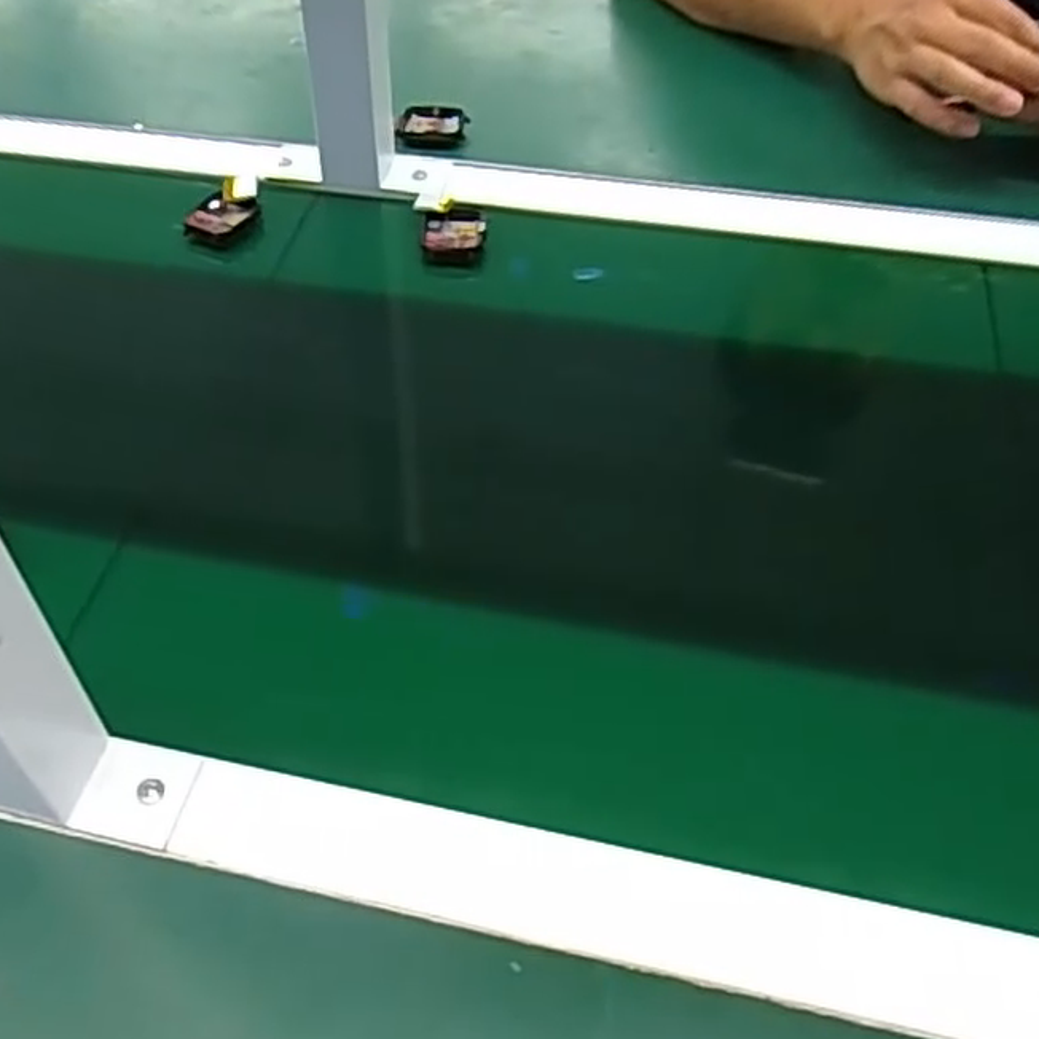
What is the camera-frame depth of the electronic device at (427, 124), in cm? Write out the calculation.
Opposite edges: (395, 126), (465, 127)
Real span parallel to the image plane ≈ 4.8 cm
Span in pixels = √((465 − 395)² + (127 − 126)²) = 70 px
Focal length ≈ 1030 px
Depth = focal length × real span ÷ span in pixels = 1030 × 4.8 ÷ 70 = 70.6 cm
